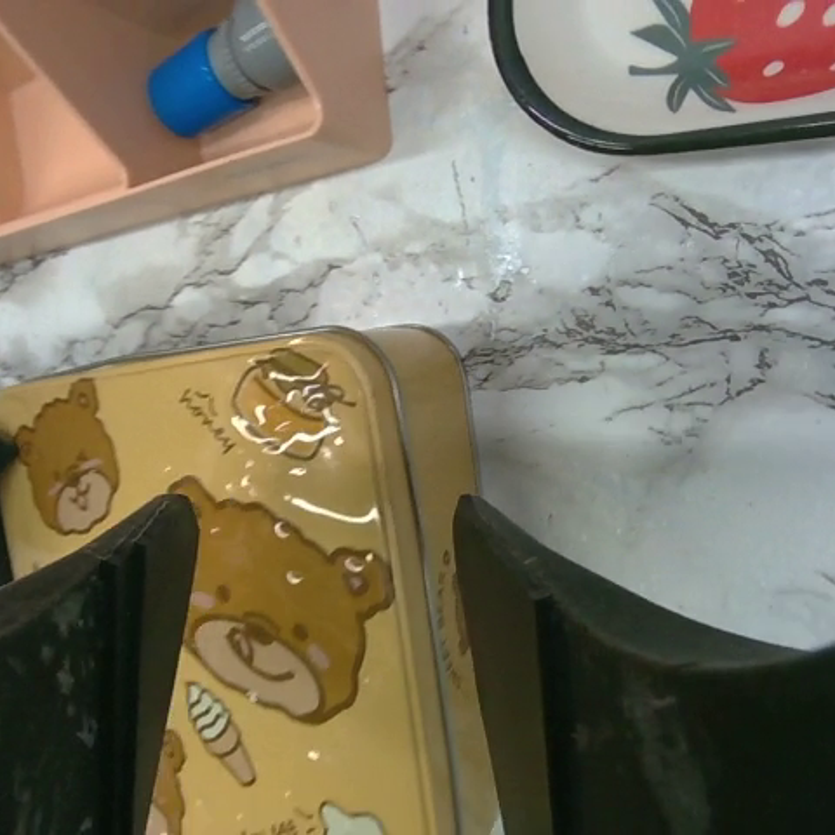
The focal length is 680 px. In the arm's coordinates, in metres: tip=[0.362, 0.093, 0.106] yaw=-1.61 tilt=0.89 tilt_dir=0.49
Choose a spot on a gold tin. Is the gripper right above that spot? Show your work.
Gold tin: pixel (315, 447)
Where the gripper would land: (402, 478)
Offset right in the image ~ -0.023 m
Offset up in the image ~ 0.008 m
Image right, in the arm's axes = (cos(yaw), sin(yaw)) = (cos(-1.61), sin(-1.61)) = (-0.039, -0.999)
Image up, in the arm's axes = (-sin(yaw), cos(yaw)) = (0.999, -0.039)
Move = offset right * image right + offset up * image up = -0.023 * (-0.039, -0.999) + 0.008 * (0.999, -0.039) = (0.009, 0.023) m
Goal = tip + move = (0.362, 0.093) + (0.009, 0.023) = (0.371, 0.116) m
Length of the move = sqrt(0.009**2 + 0.023**2) = 0.025 m
Lined up (within 0.02 m)? 0.025 >= 0.02, so no
